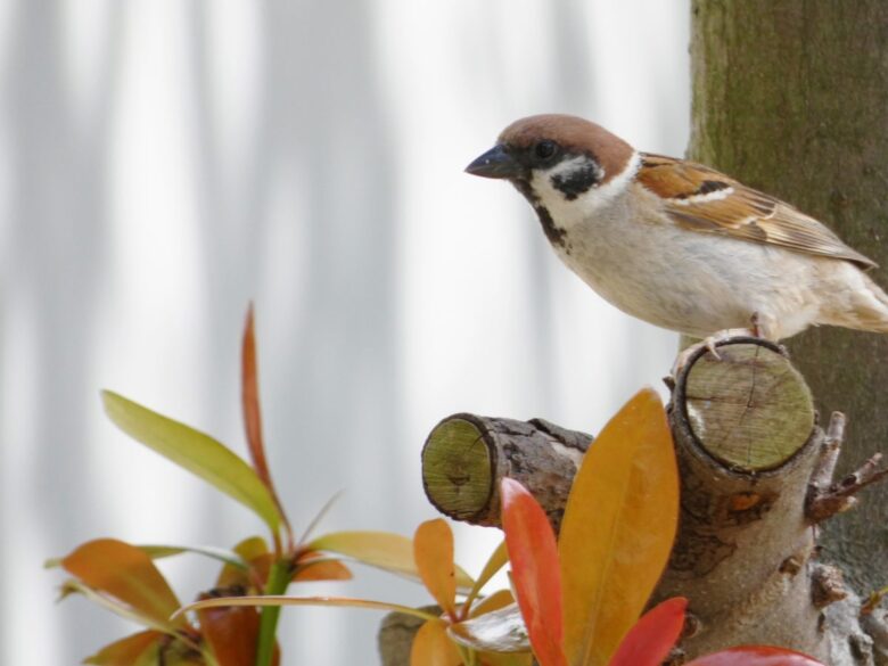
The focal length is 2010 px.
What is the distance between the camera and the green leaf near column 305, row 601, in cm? I'd say 34.7 cm.
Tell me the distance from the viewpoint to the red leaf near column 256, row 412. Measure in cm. Its depth is about 42.9 cm.
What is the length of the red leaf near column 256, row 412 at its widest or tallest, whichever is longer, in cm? Looks like 5.0 cm.
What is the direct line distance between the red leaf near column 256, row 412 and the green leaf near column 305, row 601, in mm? 89 mm or so.
